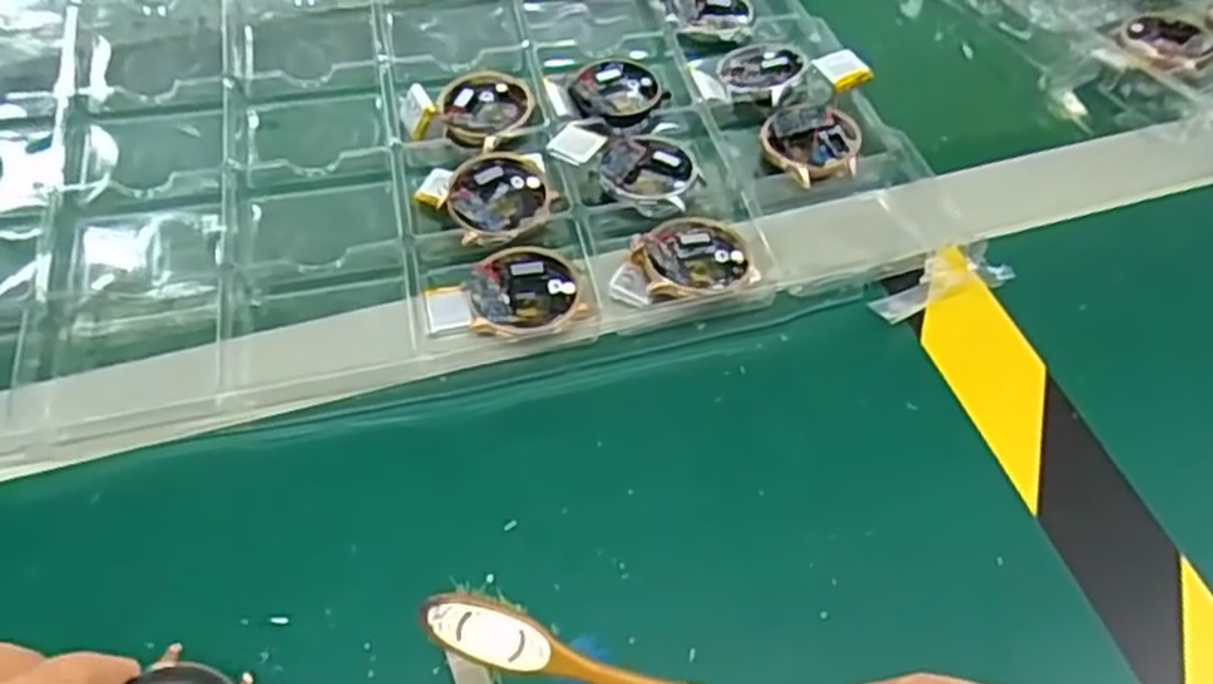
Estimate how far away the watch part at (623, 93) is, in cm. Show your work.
Edge pixels: (567, 93), (667, 93)
True span ~ 4.8 cm
Span in pixels = 667 - 567 = 100 px
Focal length ~ 920 px
Depth = focal length * true span / span in pixels = 920 * 4.8 / 100 = 44.2 cm
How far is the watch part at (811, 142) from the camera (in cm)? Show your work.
Edge pixels: (760, 143), (863, 143)
True span ~ 4.7 cm
Span in pixels = 863 - 760 = 103 px
Depth = focal length * true span / span in pixels = 920 * 4.7 / 103 = 42.0 cm
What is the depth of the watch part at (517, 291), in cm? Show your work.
Edge pixels: (424, 310), (587, 288)
True span ~ 6.5 cm
Span in pixels = sqrt((587 - 424)**2 + (310 - 288)**2) = 164 px
Depth = focal length * true span / span in pixels = 920 * 6.5 / 164 = 36.5 cm
